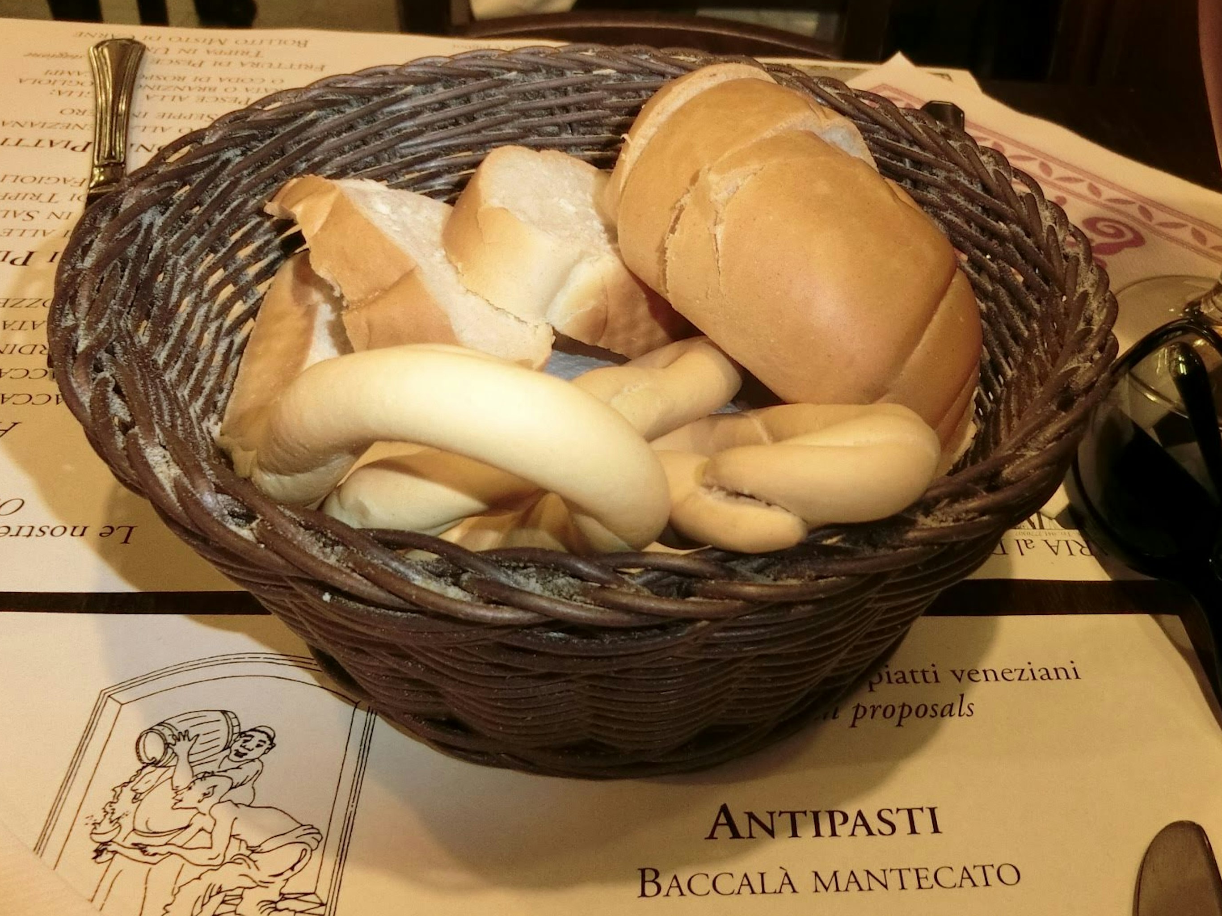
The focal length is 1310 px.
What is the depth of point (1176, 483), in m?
0.344
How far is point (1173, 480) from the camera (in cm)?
34.5
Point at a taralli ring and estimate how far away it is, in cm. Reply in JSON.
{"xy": [465, 427], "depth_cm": 23.7}
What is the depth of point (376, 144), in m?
0.374
